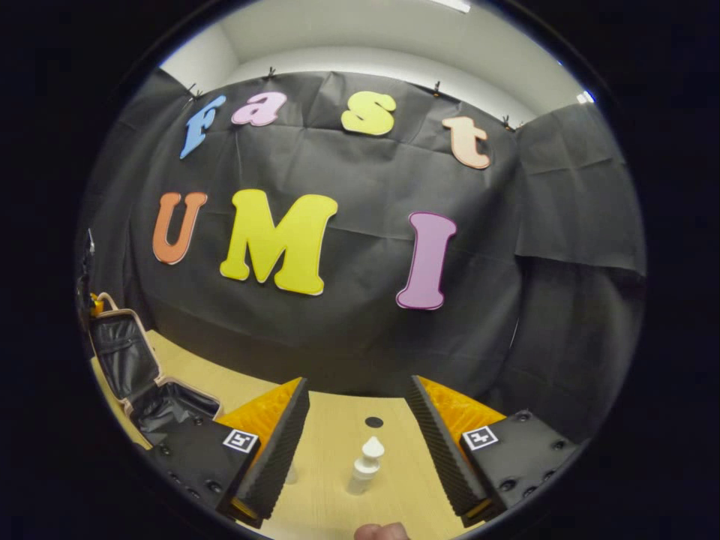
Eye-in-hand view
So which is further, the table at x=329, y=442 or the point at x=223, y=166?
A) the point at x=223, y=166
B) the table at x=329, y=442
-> A
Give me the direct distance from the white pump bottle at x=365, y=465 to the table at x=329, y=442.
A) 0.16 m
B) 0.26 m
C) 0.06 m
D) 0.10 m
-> B
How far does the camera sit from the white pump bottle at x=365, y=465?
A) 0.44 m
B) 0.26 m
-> B
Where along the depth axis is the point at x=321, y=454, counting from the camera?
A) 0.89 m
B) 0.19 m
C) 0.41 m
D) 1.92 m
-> C
